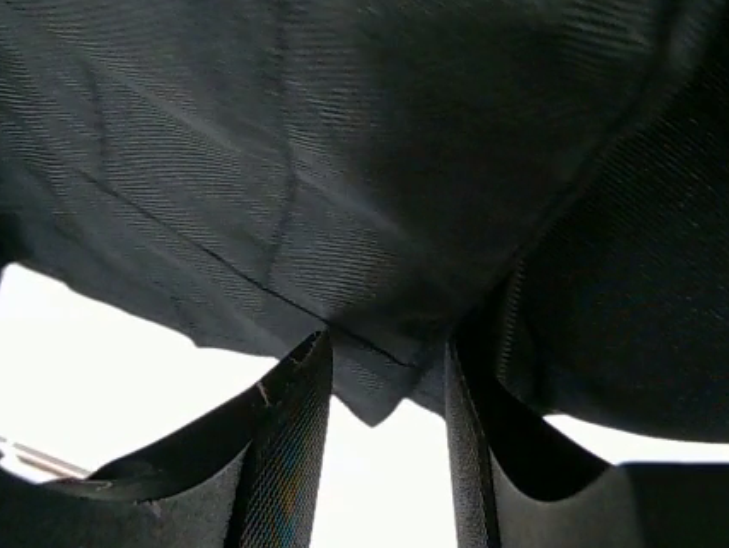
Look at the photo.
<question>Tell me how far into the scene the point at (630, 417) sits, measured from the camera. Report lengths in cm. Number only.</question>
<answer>12.3</answer>
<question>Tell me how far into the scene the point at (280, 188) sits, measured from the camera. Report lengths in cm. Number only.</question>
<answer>12.4</answer>
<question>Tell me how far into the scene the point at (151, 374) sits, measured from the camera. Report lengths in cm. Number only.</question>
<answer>23.9</answer>
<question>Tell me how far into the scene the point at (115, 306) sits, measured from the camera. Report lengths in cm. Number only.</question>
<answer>20.8</answer>
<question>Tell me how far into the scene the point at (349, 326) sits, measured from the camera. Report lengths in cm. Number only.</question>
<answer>14.8</answer>
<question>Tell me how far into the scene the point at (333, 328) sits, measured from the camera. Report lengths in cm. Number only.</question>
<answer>15.2</answer>
